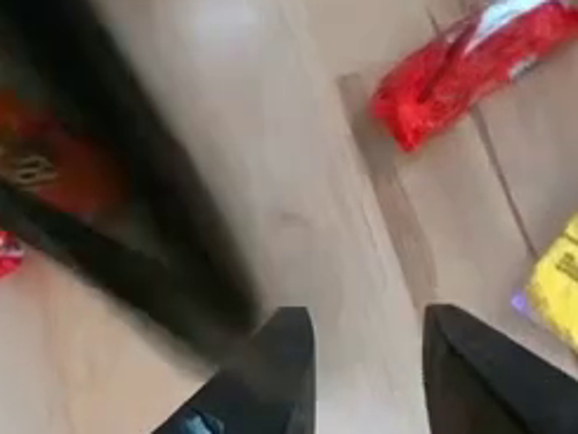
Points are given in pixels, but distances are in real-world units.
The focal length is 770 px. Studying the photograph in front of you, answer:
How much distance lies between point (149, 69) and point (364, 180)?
0.10 m

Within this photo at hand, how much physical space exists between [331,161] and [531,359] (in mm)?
207

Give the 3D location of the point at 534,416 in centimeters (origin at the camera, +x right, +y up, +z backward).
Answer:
(2.3, -1.9, -7.3)

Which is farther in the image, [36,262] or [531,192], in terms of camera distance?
[36,262]

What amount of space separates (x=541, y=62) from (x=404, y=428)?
0.14 metres

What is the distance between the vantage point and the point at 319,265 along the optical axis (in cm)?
27.8

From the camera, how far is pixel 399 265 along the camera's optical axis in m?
0.27

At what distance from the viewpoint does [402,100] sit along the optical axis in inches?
10.83

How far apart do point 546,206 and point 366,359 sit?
0.268 feet

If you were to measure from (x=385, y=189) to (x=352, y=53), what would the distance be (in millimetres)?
59

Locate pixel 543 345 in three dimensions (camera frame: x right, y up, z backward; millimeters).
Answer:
(84, -42, -250)

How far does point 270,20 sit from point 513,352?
249 mm

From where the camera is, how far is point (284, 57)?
30.9 centimetres

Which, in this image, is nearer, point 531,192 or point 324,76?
point 531,192

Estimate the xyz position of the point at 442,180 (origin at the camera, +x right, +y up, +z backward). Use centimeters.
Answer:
(5.6, 1.3, -27.7)

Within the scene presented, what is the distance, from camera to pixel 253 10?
0.32m

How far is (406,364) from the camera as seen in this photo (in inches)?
10.21

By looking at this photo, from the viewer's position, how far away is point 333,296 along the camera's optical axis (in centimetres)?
27.3

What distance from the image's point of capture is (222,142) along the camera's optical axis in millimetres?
303

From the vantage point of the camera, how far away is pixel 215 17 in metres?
0.32
